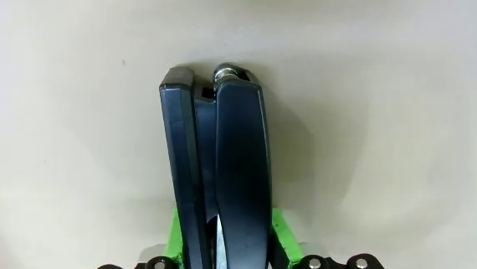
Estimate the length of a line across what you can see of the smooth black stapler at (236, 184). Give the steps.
Physical size ≈ 3.5 cm
Opposite edges: (175, 194), (270, 180)
Size in the image = √((270 - 175)² + (194 - 180)²) = 96 px
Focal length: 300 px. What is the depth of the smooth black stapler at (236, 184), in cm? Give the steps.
Depth = focal length · physical size / size in the image = 300 · 3.5 / 96 = 10.9 cm
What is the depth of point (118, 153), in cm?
14.6
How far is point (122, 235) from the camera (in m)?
0.171
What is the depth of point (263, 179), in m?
0.108
